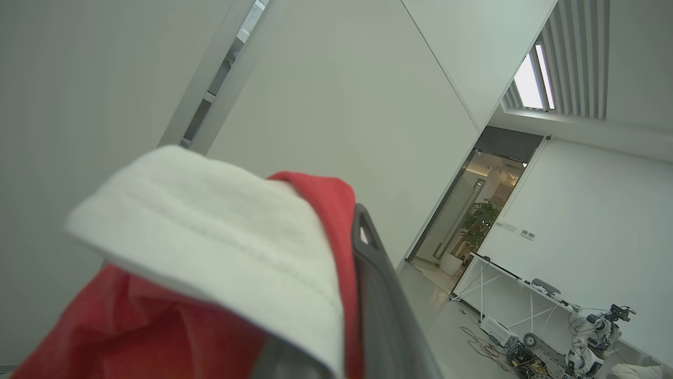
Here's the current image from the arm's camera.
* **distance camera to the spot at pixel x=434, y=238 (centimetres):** 456.7
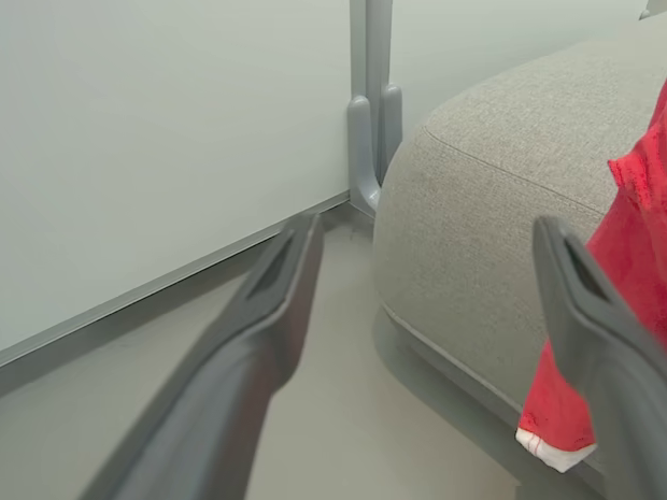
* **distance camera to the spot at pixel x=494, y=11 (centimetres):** 87.3
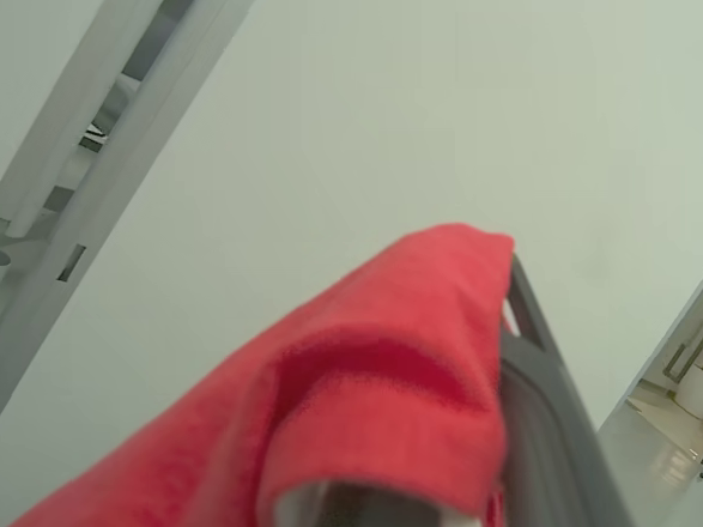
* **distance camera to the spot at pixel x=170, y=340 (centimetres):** 60.7
